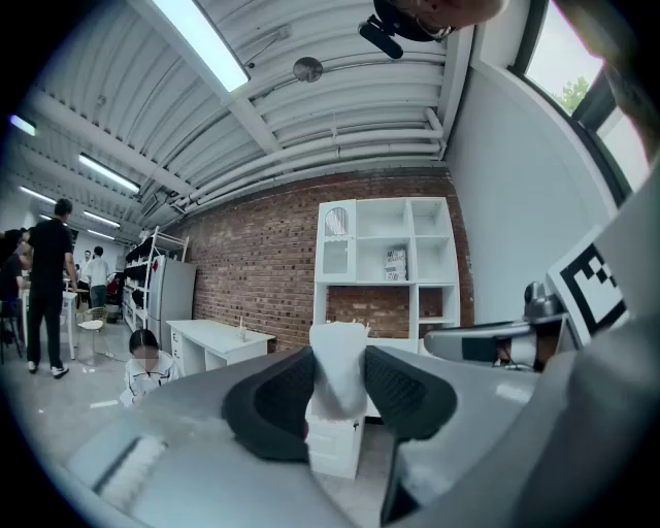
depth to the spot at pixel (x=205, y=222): 2.10 m.
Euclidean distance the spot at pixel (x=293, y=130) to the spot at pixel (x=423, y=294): 2.11 m.
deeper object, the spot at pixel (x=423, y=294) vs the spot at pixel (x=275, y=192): The spot at pixel (x=275, y=192).
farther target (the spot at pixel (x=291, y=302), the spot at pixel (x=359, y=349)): The spot at pixel (x=291, y=302).
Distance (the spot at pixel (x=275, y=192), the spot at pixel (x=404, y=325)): 2.01 m.
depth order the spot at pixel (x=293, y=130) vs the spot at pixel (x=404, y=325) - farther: The spot at pixel (x=293, y=130).
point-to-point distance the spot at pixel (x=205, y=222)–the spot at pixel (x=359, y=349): 3.00 m.
